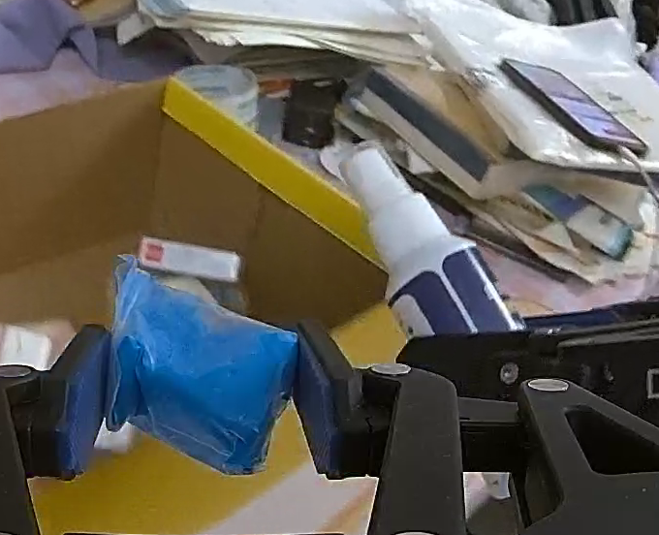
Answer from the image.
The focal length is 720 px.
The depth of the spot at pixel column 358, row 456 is 10.2 centimetres.
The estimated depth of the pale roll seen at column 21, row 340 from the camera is 33.4 centimetres.
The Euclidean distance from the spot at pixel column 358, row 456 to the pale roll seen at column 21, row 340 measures 27.9 centimetres.
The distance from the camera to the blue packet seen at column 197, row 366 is 13.8 centimetres.
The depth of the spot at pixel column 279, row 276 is 43.1 centimetres.
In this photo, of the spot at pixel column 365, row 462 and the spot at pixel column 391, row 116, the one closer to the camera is the spot at pixel column 365, row 462.
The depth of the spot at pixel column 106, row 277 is 45.7 centimetres.
